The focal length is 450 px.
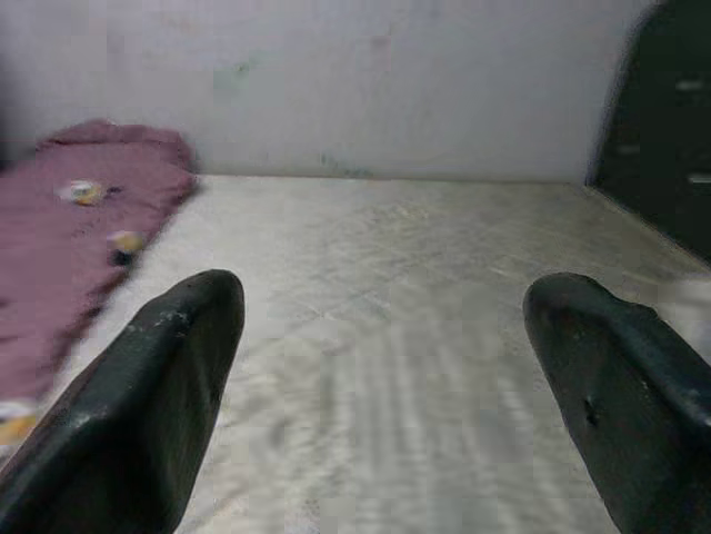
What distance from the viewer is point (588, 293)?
0.085 metres

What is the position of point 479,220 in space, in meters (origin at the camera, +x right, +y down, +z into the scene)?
(0.303, -0.120, 1.149)

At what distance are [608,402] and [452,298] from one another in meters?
0.778

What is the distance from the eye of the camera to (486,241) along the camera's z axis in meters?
1.048

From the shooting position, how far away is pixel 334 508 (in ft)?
1.567

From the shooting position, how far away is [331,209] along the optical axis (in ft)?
3.848

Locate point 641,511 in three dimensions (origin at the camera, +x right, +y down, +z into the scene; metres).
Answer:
(0.042, 0.036, 0.067)

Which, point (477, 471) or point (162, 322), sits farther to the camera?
point (477, 471)

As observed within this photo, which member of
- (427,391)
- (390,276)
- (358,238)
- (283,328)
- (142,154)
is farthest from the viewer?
(142,154)

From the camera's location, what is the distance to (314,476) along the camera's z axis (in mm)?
509

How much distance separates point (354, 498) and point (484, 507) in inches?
5.53

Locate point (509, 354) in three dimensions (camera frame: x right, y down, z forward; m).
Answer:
(0.234, 0.135, 0.710)

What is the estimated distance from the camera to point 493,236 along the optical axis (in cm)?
107.3

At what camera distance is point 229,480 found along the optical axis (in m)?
0.503

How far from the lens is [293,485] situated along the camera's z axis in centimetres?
49.9

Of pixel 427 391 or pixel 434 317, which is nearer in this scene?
pixel 427 391

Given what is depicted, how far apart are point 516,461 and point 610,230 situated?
80.7 cm

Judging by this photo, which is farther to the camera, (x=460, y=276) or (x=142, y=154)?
(x=142, y=154)

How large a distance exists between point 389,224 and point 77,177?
790 mm

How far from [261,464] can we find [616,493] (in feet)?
1.679

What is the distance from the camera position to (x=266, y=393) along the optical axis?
0.616 metres

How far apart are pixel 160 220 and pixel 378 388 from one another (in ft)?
2.262

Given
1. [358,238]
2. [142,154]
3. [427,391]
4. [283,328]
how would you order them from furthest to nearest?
1. [142,154]
2. [358,238]
3. [283,328]
4. [427,391]
